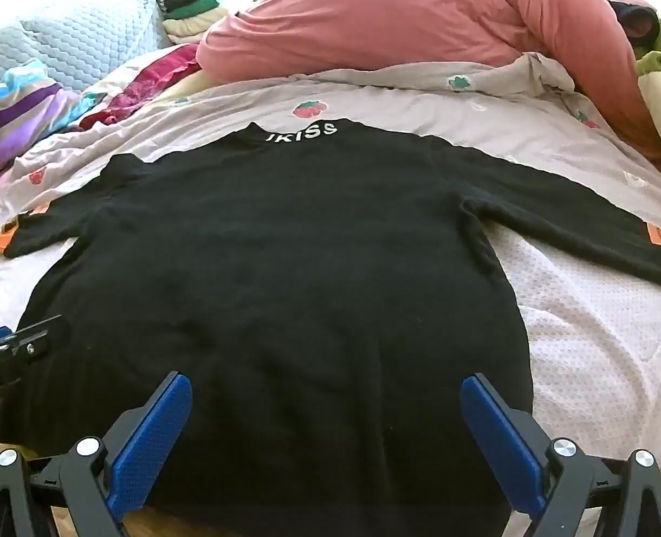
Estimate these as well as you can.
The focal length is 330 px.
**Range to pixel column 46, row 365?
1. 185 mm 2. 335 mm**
1

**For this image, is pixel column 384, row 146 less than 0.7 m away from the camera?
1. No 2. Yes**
2

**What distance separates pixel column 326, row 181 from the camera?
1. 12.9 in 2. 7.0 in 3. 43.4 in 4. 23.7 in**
1

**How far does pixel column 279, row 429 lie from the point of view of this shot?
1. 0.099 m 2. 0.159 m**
2

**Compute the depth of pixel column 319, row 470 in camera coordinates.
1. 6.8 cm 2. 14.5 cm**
2

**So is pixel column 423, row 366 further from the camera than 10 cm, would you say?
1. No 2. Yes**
2

